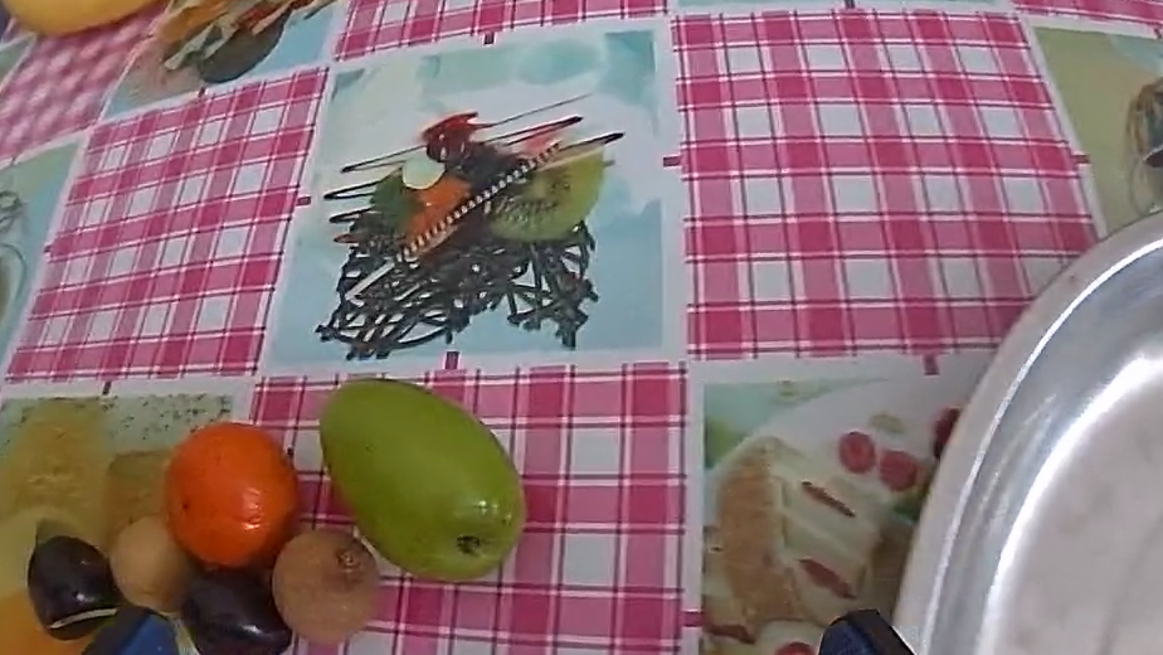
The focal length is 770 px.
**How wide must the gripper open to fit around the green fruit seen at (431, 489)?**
Approx. 3.5 cm

